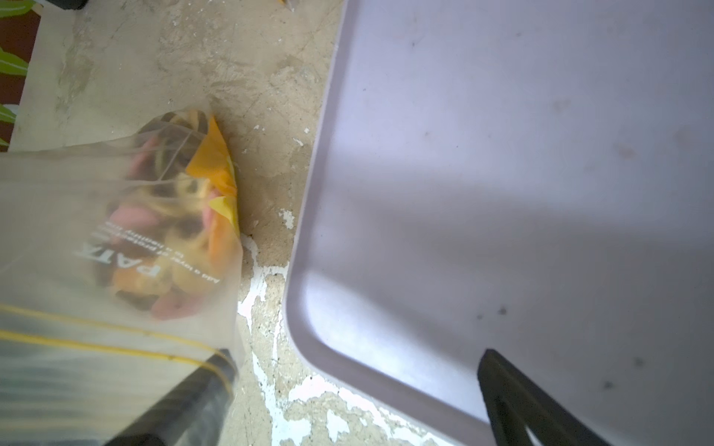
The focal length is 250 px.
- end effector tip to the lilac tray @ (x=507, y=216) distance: 96 mm.
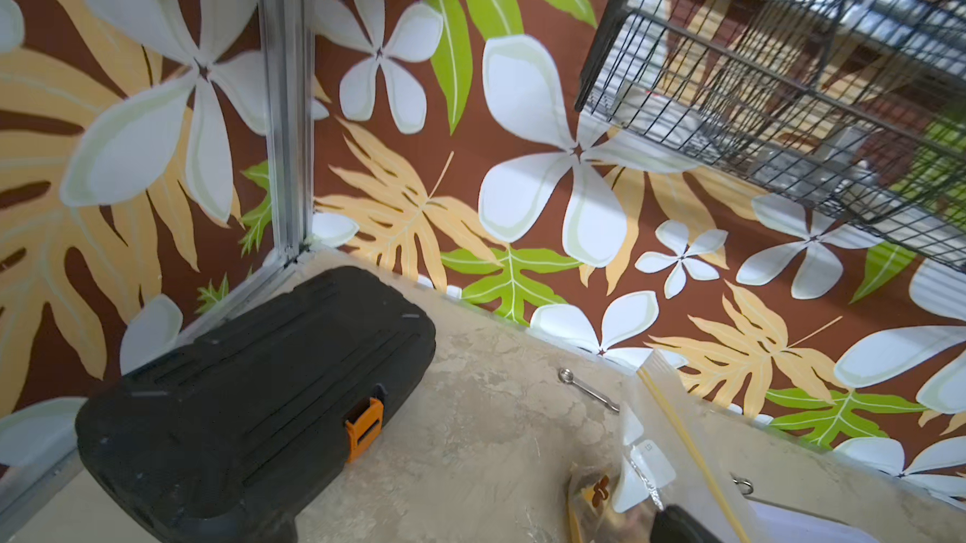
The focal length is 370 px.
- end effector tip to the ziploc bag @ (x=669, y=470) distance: 190 mm.
